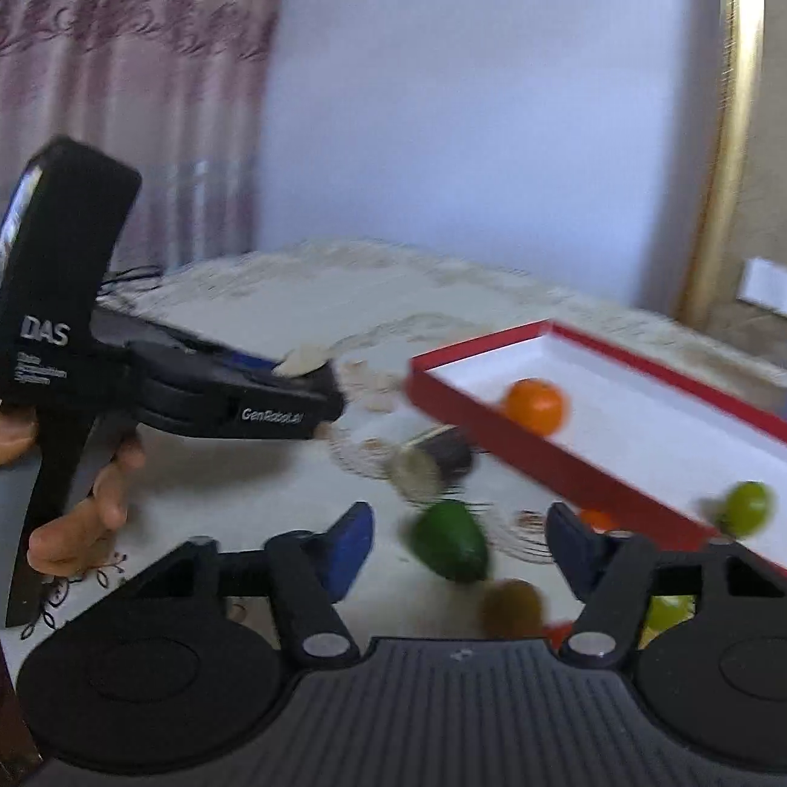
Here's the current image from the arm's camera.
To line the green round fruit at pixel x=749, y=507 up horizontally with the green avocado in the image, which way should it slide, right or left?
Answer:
Left
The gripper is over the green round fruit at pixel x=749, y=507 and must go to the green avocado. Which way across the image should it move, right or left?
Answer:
Left
